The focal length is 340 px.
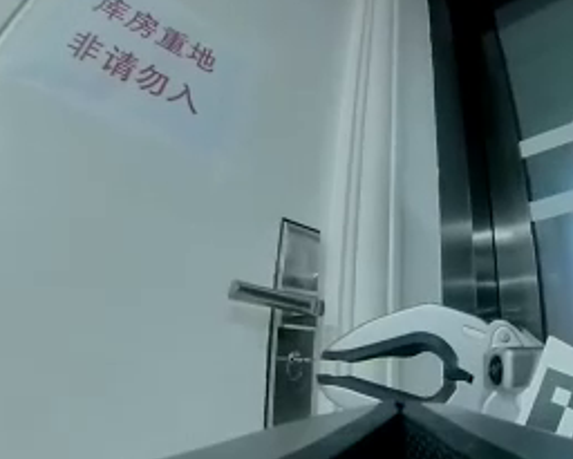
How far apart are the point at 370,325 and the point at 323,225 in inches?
13.46

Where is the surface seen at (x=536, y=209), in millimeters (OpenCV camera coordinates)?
(572, -55, 640)

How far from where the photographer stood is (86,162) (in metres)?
0.38

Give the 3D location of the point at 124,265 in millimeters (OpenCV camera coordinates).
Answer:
(-181, 38, 381)

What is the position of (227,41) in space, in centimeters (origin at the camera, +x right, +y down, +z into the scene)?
(-10.6, -29.6, 52.2)

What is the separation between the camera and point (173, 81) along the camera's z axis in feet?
1.50

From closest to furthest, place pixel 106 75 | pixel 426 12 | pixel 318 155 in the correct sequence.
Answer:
pixel 106 75, pixel 318 155, pixel 426 12

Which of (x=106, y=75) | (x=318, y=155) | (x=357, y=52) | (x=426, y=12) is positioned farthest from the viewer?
(x=426, y=12)

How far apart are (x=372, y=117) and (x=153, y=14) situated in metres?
0.41

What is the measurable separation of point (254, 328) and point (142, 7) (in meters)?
0.47

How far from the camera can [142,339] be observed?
371mm

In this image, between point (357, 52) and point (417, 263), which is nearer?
point (417, 263)

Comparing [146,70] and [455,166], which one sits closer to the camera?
[146,70]

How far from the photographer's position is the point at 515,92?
772 mm

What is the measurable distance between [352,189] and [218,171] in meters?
0.22

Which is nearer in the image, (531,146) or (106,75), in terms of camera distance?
(106,75)

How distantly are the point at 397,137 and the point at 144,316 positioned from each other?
1.886 ft

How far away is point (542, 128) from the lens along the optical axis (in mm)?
676

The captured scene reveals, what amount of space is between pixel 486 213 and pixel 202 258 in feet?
2.13

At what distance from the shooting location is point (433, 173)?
74.8 centimetres

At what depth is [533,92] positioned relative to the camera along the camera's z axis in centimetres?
72.5

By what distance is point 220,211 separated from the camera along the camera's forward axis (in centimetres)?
45.9

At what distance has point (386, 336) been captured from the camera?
8.18 inches
